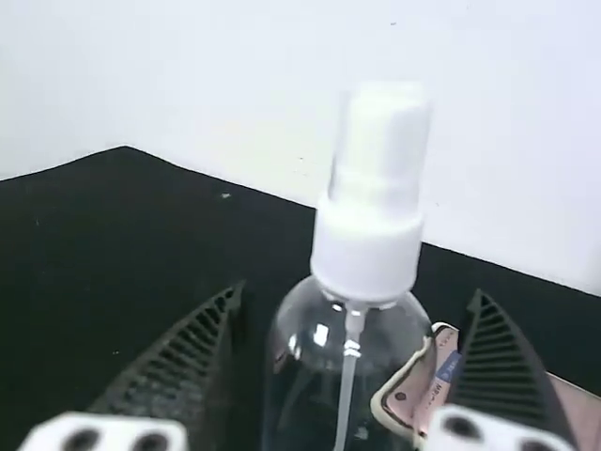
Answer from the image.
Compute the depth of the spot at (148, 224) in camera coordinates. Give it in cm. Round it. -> 33 cm
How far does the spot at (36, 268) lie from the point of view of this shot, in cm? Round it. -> 27 cm
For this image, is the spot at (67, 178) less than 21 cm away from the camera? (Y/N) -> N
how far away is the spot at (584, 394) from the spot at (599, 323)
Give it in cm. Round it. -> 7 cm
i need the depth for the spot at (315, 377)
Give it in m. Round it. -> 0.10 m
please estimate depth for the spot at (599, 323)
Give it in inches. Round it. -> 10 in
